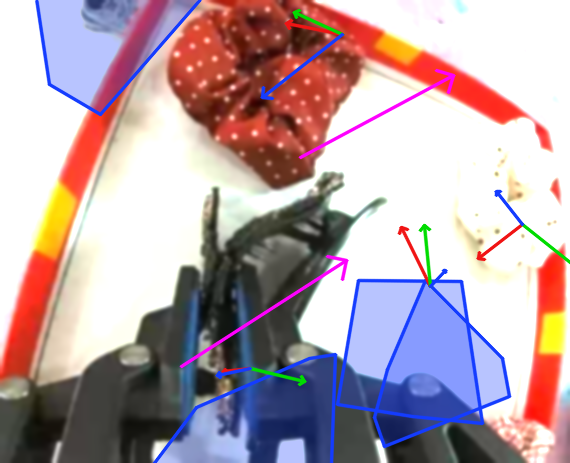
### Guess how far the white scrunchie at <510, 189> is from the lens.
197 mm

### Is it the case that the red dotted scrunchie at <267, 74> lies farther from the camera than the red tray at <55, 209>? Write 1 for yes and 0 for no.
1

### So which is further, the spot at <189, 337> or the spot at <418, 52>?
the spot at <418, 52>

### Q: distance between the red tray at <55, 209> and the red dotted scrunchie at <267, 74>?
100 mm

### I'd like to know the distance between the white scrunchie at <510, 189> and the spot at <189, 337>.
190 mm

